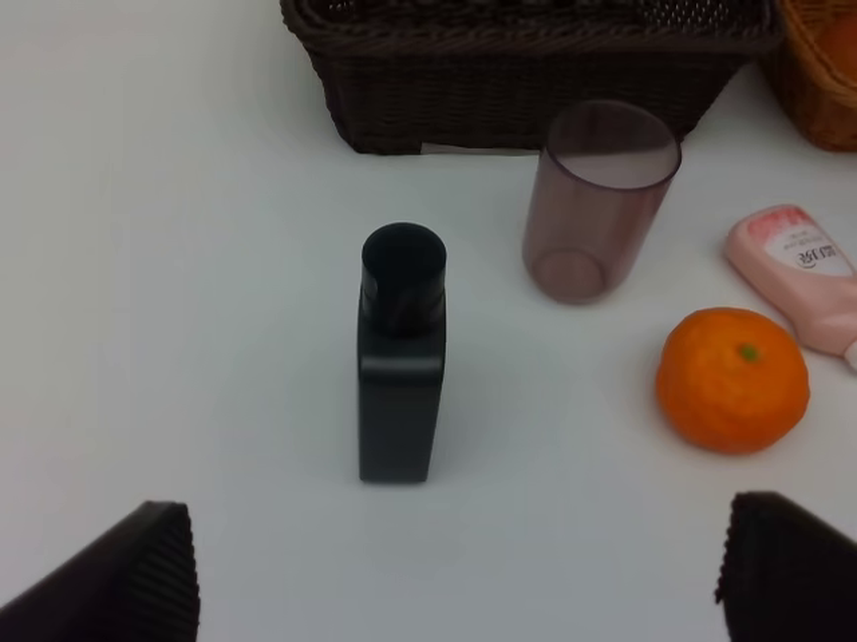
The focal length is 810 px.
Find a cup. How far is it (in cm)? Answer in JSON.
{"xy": [601, 201], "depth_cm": 38.7}
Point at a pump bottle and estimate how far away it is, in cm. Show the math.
Location: (401, 352)
Opposite edges: (358, 353), (445, 353)
Size in pixels = 445 - 358 = 87 px
True size ≈ 3.2 cm
Distance from the camera = focal length · true size / size in pixels = 810 · 3.2 / 87 = 29.8 cm
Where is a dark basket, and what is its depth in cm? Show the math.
Location: (522, 79)
Opposite edges: (319, 77), (730, 77)
Size in pixels = 730 - 319 = 411 px
True size ≈ 24.2 cm
Distance from the camera = focal length · true size / size in pixels = 810 · 24.2 / 411 = 47.7 cm
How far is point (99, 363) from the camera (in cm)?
42.4
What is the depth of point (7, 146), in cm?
51.1
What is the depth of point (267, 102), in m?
0.557
